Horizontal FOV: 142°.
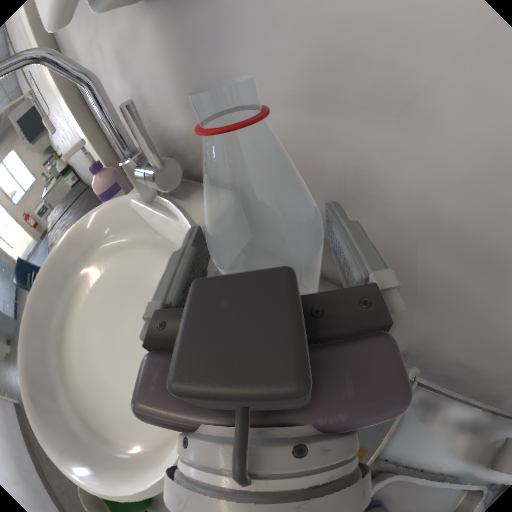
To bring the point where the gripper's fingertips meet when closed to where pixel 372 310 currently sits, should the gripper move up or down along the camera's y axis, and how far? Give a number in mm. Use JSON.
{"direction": "down", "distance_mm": 40}

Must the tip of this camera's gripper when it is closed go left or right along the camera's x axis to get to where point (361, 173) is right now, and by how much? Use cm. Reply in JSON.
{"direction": "right", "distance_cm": 7.3}

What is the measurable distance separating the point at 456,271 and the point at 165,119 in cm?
36.4

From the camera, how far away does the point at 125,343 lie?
0.860ft

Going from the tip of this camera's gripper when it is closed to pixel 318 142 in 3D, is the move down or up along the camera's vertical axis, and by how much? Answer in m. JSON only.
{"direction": "up", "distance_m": 0.064}

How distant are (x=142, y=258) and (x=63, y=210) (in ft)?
5.851

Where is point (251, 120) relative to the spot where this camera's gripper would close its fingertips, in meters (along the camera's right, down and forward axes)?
(-0.008, -0.029, -0.091)

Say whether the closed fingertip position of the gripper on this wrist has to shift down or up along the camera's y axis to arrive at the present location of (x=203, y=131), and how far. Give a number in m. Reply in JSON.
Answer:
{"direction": "up", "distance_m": 0.028}

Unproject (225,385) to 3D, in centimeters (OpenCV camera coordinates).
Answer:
(-0.6, 2.5, 3.5)

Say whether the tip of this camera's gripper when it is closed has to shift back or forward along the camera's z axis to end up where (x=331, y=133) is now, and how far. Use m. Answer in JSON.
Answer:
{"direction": "back", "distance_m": 0.035}

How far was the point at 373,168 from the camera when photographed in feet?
0.403

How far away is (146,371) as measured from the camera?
0.059 m

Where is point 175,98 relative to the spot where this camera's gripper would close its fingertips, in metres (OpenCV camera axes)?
(-0.094, -0.151, 0.011)

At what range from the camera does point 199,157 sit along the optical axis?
0.239 metres

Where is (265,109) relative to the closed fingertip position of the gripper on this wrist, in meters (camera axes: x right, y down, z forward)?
(-0.002, -0.040, -0.086)

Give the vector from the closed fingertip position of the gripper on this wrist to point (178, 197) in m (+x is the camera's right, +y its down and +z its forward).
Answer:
(-0.112, -0.058, 0.104)

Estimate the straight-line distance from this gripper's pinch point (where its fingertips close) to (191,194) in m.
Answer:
0.148

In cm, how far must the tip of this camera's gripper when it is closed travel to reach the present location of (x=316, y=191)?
6.5

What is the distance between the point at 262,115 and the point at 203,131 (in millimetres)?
24

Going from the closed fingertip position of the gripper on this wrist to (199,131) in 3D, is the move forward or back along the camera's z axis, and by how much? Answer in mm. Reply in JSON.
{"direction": "back", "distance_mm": 86}
